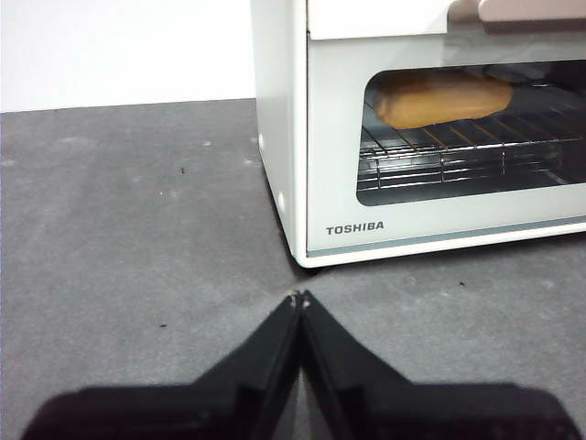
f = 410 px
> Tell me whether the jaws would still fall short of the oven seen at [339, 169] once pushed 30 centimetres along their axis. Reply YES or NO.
NO
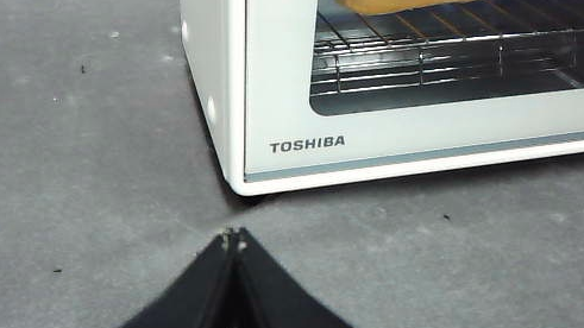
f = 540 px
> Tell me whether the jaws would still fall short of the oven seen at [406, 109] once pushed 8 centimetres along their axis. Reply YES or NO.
YES
